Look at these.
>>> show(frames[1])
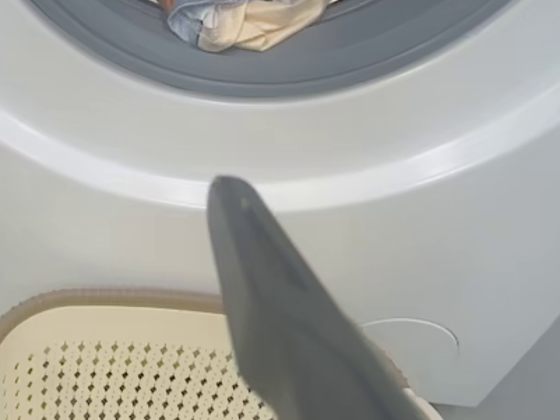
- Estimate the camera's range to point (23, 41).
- Approximately 0.345 metres.
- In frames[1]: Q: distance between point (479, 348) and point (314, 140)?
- Approximately 0.235 metres.
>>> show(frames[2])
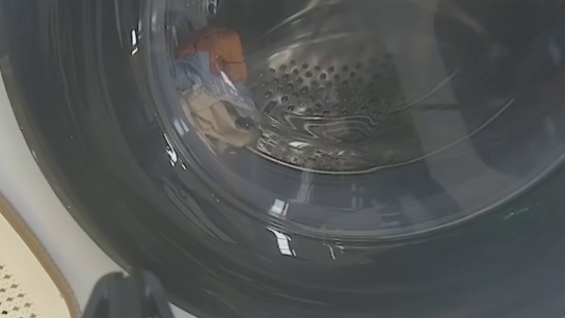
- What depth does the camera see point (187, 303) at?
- Approximately 0.392 metres.
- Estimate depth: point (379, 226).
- Approximately 0.417 metres.
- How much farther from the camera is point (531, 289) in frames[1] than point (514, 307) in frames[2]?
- 0.147 metres.
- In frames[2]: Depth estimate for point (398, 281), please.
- Approximately 0.404 metres.
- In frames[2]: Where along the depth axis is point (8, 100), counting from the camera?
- Approximately 0.357 metres.
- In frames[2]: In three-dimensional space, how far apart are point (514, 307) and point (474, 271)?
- Approximately 0.033 metres.
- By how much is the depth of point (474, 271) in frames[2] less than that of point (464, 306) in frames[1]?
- 0.145 metres.
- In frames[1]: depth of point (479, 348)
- Approximately 0.577 metres.
